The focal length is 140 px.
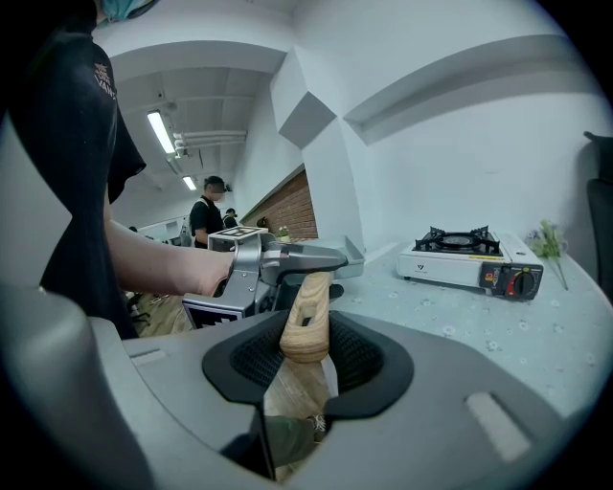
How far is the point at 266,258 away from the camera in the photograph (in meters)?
0.17

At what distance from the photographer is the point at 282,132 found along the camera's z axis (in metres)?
0.84

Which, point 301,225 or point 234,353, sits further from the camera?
point 301,225

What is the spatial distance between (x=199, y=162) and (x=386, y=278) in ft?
15.57

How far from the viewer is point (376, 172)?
2.360 feet

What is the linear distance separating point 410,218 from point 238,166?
3.73 m

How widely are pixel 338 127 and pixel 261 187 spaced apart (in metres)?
1.70

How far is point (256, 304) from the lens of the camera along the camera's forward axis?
4.80 inches

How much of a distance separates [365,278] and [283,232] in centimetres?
117.2

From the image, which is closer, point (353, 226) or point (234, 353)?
point (234, 353)

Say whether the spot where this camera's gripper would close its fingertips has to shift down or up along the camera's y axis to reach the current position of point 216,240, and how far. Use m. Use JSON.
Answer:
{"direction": "up", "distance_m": 0.057}

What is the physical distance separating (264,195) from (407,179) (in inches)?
73.04

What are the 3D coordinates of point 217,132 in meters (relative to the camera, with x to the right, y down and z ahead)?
(-1.622, -1.993, 1.967)

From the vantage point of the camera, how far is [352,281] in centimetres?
40.8

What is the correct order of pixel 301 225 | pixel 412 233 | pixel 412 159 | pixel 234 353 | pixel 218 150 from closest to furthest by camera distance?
pixel 234 353 < pixel 412 159 < pixel 412 233 < pixel 301 225 < pixel 218 150

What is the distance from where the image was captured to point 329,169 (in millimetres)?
783

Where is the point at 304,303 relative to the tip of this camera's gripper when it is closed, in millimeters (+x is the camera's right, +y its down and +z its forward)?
(4, -5, 3)

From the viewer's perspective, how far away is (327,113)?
0.61 metres

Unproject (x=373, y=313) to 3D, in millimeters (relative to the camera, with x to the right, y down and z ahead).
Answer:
(129, 140, 259)

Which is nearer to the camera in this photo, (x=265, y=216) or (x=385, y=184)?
(x=385, y=184)

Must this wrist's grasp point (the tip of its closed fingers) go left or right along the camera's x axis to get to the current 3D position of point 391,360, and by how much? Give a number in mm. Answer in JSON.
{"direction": "right", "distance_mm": 43}

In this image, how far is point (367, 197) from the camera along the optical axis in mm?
708

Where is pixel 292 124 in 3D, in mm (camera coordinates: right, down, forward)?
(-98, -743, 755)

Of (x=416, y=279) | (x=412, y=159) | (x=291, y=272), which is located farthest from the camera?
(x=412, y=159)

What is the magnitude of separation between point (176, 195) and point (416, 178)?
5.85 metres

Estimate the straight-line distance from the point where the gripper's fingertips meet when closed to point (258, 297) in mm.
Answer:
44

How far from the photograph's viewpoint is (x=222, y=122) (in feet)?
6.67
